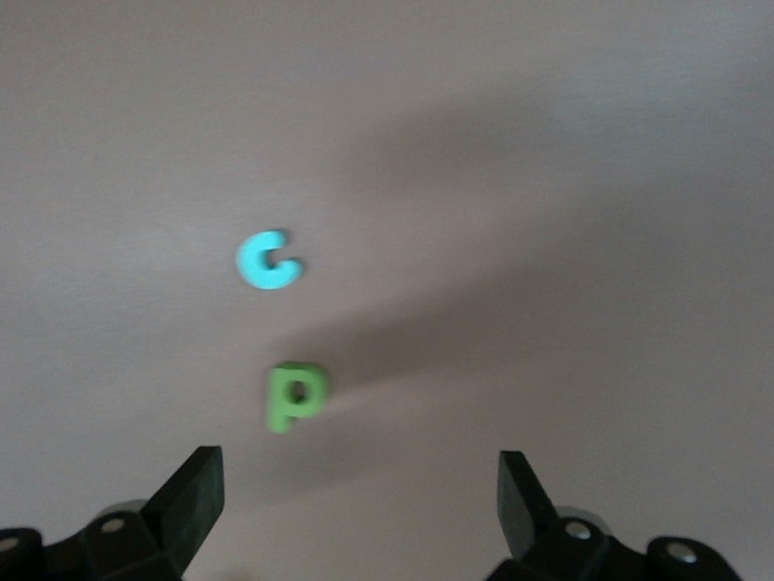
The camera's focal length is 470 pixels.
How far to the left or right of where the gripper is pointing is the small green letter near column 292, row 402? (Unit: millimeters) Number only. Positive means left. 38
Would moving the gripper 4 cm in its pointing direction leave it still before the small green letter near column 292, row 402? Yes.
